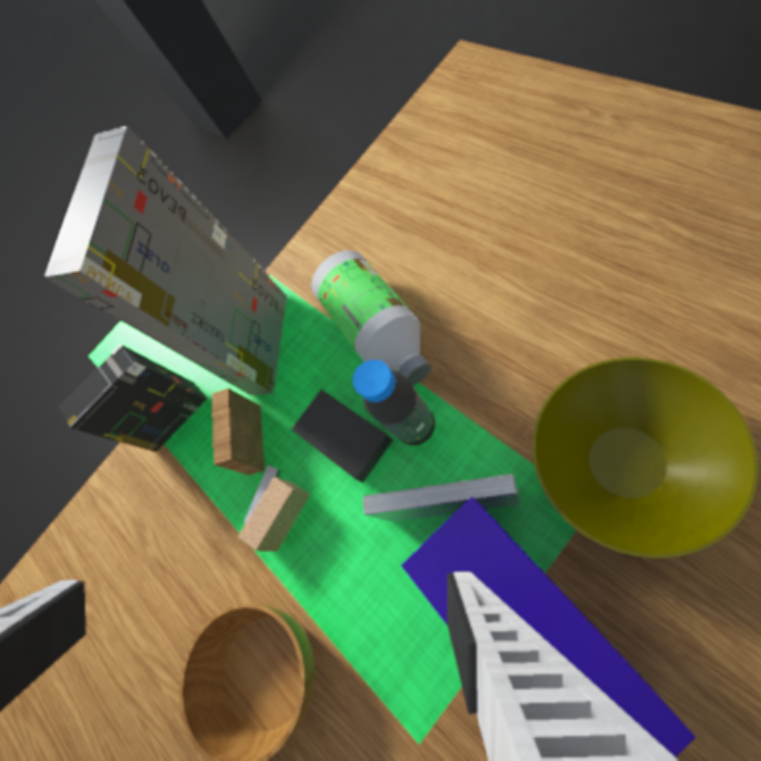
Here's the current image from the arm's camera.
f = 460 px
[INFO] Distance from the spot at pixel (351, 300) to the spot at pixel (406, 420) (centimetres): 14.4
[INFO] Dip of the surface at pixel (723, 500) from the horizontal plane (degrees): 49
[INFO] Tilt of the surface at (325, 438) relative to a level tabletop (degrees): 0
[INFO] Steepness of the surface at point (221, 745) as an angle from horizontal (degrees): 80
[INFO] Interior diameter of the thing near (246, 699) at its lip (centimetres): 11.1
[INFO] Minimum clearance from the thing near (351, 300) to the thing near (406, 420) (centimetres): 0.9
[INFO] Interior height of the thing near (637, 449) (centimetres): 4.8
